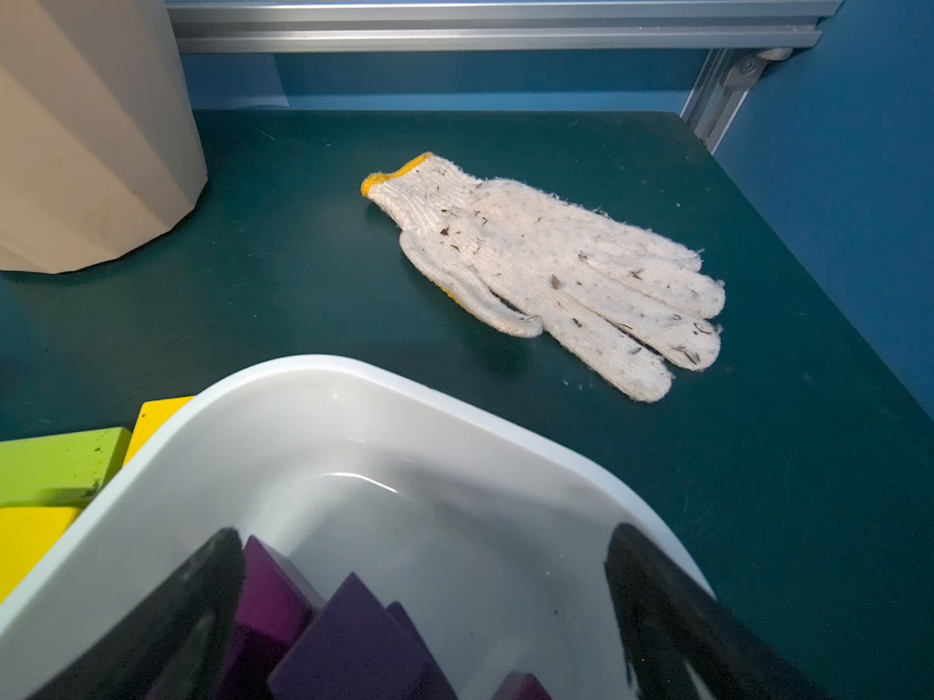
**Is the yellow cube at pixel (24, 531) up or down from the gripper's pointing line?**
down

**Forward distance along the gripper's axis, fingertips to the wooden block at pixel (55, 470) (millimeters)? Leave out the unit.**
58

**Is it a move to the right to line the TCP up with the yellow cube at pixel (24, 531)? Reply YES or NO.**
NO.

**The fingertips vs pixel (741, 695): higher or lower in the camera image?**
Higher.

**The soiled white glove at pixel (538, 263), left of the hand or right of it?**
right

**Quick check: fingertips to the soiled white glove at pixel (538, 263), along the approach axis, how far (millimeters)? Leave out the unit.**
177

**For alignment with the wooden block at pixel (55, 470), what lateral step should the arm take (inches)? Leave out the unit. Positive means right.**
-6

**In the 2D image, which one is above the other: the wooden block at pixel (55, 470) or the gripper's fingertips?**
The wooden block at pixel (55, 470).

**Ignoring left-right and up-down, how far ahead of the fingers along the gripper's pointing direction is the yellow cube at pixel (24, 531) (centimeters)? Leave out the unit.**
3

